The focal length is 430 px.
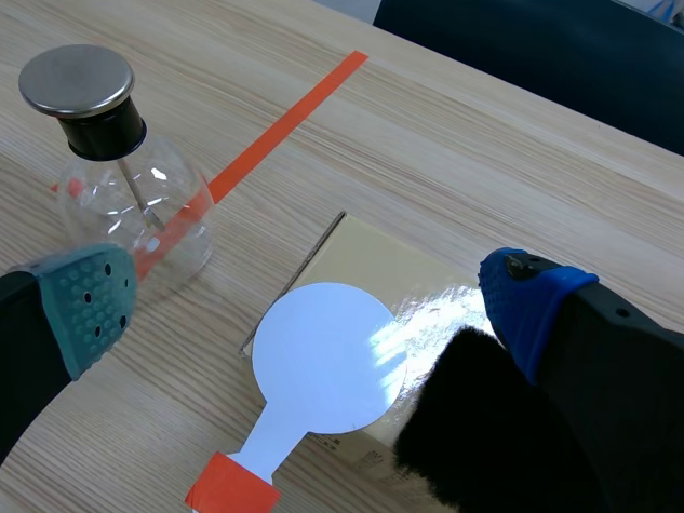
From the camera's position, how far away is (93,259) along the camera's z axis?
0.307 ft

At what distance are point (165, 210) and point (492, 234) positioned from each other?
10.28 inches

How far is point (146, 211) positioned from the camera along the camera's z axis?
0.249 m

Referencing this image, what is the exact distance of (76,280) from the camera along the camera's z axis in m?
0.089

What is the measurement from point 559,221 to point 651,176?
0.436ft

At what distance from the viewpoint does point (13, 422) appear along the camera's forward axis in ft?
0.263

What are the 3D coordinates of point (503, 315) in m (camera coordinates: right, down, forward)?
(0.039, 0.014, 0.102)

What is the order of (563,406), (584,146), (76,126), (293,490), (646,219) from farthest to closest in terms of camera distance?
(584,146) → (646,219) → (293,490) → (76,126) → (563,406)

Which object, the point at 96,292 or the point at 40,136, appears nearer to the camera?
the point at 96,292

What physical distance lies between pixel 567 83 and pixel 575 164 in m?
0.143

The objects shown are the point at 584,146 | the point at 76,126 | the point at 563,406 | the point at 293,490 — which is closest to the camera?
the point at 563,406

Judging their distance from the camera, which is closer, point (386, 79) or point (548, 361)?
point (548, 361)

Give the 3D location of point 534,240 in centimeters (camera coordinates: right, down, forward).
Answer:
(16.8, -1.4, 36.6)

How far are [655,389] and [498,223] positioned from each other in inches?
12.90

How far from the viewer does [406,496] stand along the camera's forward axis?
232 millimetres

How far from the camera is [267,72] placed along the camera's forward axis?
1.522ft

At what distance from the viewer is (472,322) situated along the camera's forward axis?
0.204 metres

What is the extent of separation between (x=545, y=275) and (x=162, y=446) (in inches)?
10.15

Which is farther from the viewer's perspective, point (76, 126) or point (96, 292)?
point (76, 126)

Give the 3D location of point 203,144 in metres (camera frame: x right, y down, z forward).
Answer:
(-0.131, -0.106, 0.400)

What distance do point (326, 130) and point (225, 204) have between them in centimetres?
13.1

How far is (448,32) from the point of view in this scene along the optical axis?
0.536m

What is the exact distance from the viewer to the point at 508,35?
1.677 feet
